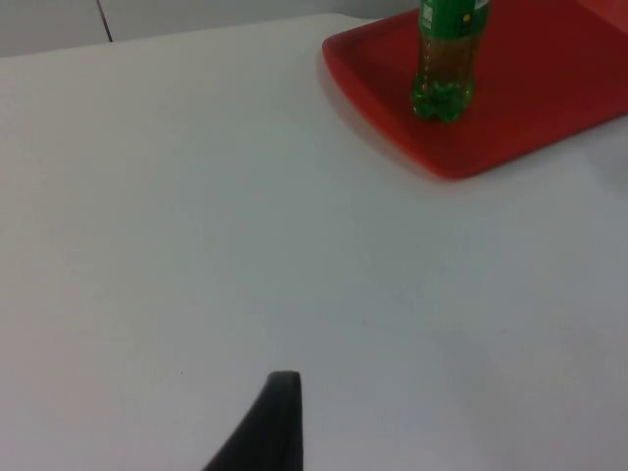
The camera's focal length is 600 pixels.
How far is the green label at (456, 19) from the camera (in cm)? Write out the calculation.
Actual size ~ 5.6 cm
Edge pixels: (420, 19), (486, 19)
Size in the image = 486 - 420 = 66 px
Depth = focal length * actual size / size in the image = 600 * 5.6 / 66 = 50.9 cm
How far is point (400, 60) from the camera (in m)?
0.68
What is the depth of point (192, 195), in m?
0.56
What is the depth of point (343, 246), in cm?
51.5
